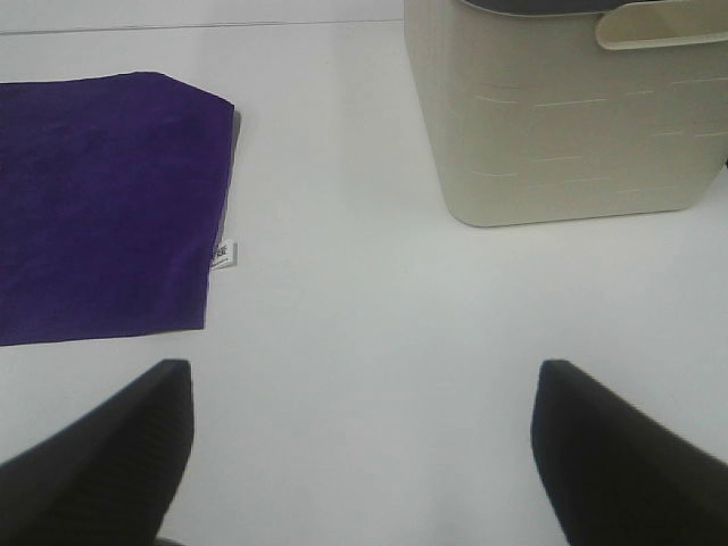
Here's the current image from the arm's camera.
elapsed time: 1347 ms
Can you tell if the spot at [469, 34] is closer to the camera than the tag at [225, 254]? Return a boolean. True
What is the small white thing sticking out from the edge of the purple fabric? A fabric label
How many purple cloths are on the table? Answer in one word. One
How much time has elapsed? 1347 ms
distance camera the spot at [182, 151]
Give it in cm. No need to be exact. Roughly 51 centimetres
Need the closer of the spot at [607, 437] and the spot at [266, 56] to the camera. The spot at [607, 437]
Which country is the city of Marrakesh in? Marrakesh is in Morocco.
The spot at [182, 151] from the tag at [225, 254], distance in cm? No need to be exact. Roughly 12 centimetres
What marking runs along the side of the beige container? It has thin horizontal lines running across its side.
